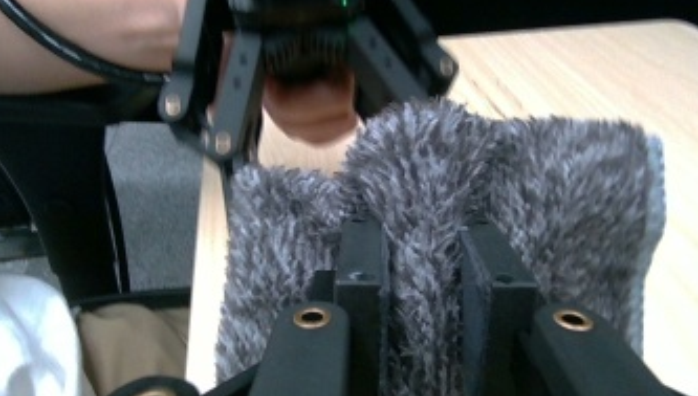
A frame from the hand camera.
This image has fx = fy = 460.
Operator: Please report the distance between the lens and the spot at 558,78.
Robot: 46.4 centimetres
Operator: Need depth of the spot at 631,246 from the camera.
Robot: 9.2 centimetres
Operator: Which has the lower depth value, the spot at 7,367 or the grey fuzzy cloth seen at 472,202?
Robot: the grey fuzzy cloth seen at 472,202
